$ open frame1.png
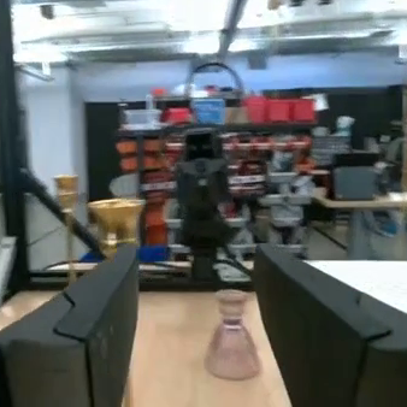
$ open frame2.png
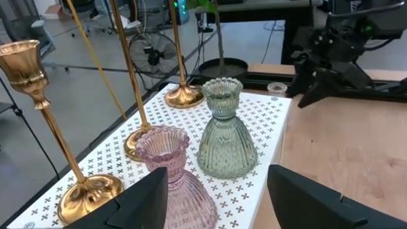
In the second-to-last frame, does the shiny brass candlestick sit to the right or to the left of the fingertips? left
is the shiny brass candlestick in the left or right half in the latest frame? left
